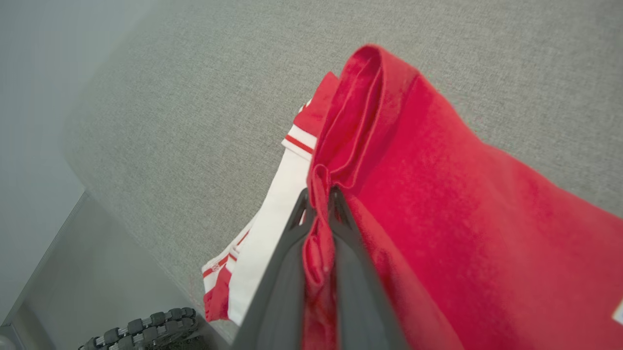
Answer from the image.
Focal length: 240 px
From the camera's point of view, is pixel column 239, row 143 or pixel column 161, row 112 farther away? Pixel column 161, row 112, it's more distant.
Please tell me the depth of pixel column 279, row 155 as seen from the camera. Close to 193 mm.
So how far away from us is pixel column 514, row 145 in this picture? Depth: 147 mm.
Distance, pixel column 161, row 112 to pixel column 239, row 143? roughly 115 mm
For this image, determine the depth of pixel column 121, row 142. I'd say 267 mm.
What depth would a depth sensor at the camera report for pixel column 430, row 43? About 188 mm.
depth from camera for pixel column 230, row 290 Pixel column 230, row 290 sits about 159 mm away.
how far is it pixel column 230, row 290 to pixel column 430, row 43 Around 236 mm, point to point.
